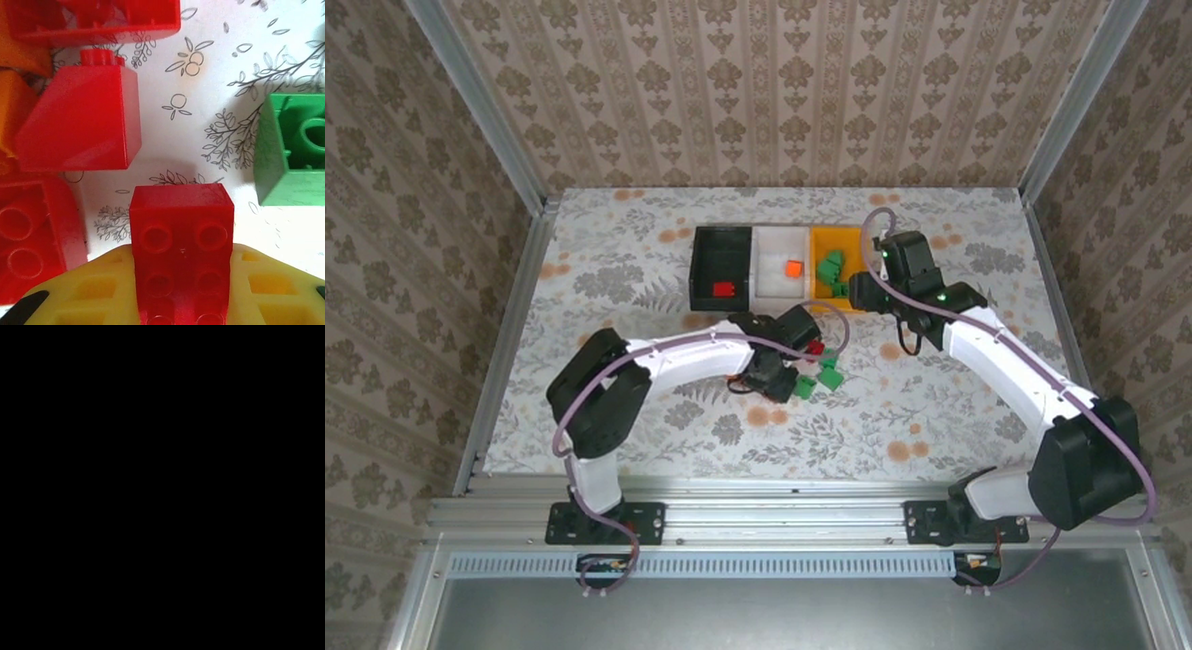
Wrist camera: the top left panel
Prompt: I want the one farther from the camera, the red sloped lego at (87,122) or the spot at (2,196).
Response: spot at (2,196)

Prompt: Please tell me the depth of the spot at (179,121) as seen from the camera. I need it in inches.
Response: 4.1

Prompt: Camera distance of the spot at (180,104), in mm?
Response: 102

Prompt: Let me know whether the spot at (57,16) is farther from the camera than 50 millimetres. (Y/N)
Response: Y.

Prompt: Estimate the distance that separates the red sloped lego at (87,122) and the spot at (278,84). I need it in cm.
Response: 7.1

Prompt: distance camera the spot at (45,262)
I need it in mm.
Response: 98

